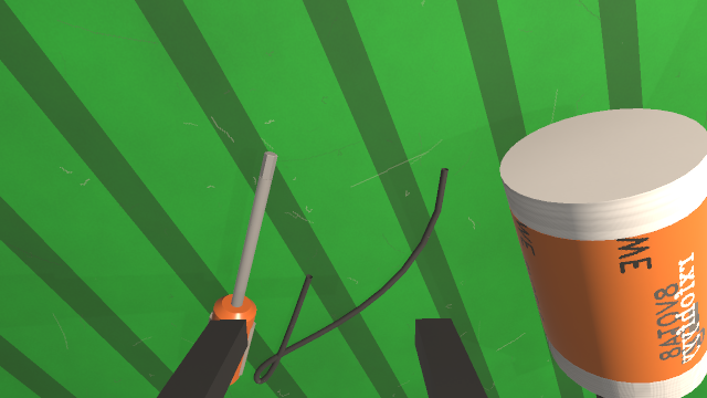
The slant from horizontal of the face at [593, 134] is 90 deg.
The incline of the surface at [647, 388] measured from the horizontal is 20 deg.
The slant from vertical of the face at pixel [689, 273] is 76 deg.
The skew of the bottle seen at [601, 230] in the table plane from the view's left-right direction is 66 deg.
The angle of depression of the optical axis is 64 deg.
